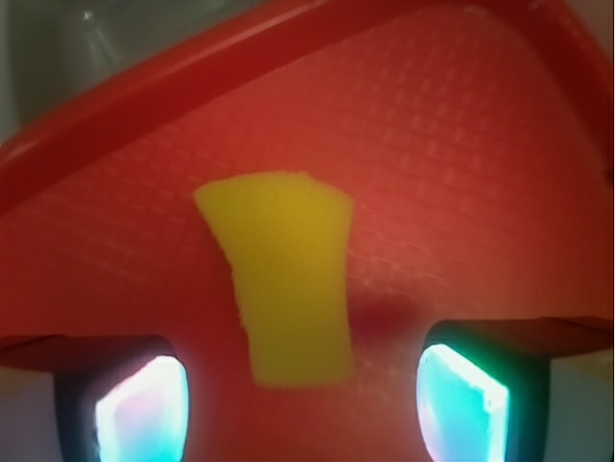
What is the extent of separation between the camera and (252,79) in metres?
0.12

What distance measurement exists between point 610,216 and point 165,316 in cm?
17.7

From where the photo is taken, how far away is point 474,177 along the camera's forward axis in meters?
0.12

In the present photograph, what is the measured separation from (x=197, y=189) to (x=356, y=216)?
61 mm

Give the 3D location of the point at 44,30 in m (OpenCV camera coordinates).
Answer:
(-0.145, -0.120, 0.165)

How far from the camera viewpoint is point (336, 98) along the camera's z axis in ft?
0.41

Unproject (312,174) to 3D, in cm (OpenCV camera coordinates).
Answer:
(0.8, -2.3, 12.0)

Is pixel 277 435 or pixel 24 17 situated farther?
pixel 24 17

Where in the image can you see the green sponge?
[286,273]

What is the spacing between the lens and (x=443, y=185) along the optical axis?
11.7 centimetres

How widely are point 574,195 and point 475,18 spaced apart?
0.277ft

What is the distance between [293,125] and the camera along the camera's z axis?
0.403 feet

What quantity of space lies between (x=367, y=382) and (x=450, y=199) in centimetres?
7.3

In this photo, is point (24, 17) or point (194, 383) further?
point (24, 17)

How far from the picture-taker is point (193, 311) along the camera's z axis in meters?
0.12

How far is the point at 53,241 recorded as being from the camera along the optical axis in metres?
0.12

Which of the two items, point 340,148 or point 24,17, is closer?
point 340,148

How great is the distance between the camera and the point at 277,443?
107 millimetres
